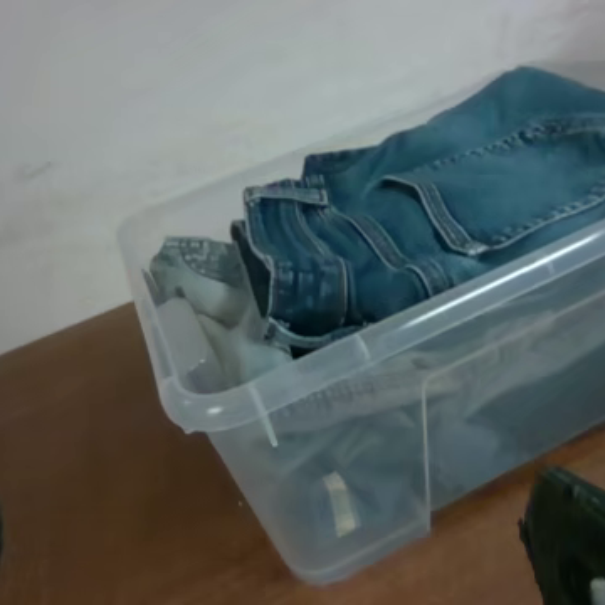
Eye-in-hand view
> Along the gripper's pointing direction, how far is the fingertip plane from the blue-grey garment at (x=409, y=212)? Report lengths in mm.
255 mm in the pointing direction.
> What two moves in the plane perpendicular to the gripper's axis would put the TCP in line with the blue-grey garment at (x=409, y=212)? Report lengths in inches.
It's 3.4 in to the right and 1.0 in down in the gripper's frame.
